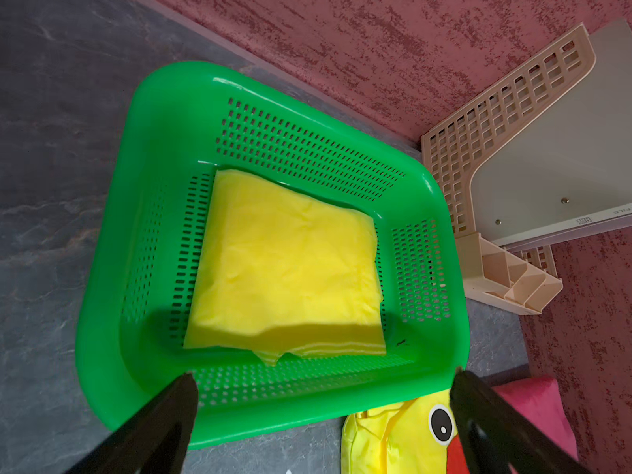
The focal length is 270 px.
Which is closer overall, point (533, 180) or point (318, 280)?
point (318, 280)

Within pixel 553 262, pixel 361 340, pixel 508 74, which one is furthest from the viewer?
pixel 553 262

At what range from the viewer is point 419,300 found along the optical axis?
371 millimetres

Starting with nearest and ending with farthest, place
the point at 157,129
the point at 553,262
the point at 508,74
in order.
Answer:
1. the point at 157,129
2. the point at 508,74
3. the point at 553,262

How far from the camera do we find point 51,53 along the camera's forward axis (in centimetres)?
25.8

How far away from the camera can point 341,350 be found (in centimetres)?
30.8

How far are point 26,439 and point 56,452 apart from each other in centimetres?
2.0

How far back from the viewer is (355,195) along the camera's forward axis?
395 millimetres

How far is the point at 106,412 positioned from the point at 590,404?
2.704ft

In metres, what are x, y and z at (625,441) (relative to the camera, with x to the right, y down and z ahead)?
(0.594, 0.366, 0.490)

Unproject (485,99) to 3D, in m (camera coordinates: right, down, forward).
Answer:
(0.308, -0.234, 0.469)

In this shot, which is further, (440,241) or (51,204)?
(440,241)

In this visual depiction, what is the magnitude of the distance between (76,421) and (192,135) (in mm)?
238

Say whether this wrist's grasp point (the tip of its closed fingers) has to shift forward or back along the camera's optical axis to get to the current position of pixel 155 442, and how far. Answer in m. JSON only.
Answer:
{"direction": "back", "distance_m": 0.020}

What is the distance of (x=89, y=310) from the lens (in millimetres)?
148

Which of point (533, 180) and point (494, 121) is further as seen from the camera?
point (494, 121)

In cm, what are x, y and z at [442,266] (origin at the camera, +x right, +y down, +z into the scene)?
(17.2, 3.8, 35.5)

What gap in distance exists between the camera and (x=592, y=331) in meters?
0.549

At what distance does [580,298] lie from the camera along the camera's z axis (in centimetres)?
57.4

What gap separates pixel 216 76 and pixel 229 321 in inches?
8.04

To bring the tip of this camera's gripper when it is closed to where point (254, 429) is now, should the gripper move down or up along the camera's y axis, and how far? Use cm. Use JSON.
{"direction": "down", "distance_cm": 6.9}

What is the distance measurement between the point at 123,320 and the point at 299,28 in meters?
0.406

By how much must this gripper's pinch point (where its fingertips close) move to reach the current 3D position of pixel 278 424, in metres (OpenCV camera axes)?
(-0.029, 0.072, 0.090)

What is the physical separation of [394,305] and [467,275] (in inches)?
5.16

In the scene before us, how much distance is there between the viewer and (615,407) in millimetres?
507

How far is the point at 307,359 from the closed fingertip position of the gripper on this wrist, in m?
0.209

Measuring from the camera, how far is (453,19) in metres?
0.366
